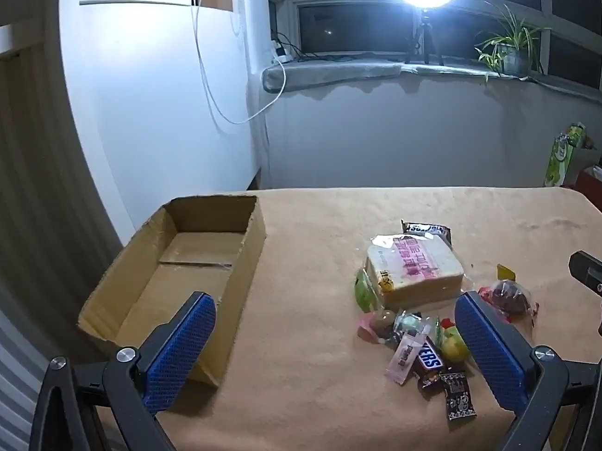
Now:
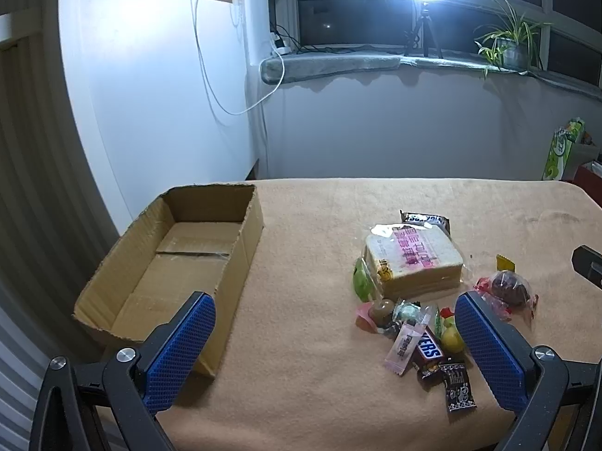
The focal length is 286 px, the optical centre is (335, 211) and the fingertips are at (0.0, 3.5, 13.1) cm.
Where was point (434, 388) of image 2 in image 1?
[434, 398]
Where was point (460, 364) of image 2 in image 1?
[460, 373]
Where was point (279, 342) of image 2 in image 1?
[282, 352]
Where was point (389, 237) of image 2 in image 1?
[390, 247]
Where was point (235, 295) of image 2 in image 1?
[238, 305]
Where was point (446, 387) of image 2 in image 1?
[446, 396]
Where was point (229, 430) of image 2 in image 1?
[234, 438]
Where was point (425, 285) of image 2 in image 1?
[426, 295]
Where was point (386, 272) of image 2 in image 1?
[387, 283]
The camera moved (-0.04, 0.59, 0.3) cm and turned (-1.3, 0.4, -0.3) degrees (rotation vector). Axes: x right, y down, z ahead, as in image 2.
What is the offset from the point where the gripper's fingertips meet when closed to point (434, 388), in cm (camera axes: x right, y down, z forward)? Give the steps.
In image 1: (434, 398)
Lens distortion: too large to triangulate
Depth ≈ 20.4 cm
Right of the camera ≈ 8.7 cm
Down from the camera ≈ 15.6 cm
Offset = (right, down, depth) − fingertips = (8.7, 15.6, 20.4) − (0.0, 3.5, 13.1) = (8.7, 12.1, 7.3) cm
Would closing now pinch that exact spot? no
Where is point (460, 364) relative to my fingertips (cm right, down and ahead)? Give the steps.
In image 1: (460, 373)
Lens distortion: too large to triangulate
Depth ≈ 21.4 cm
Right of the camera ≈ 11.3 cm
Down from the camera ≈ 13.9 cm
Offset = (right, down, depth) − fingertips = (11.3, 13.9, 21.4) − (0.0, 3.5, 13.1) = (11.3, 10.4, 8.3) cm
Would closing now pinch that exact spot? no
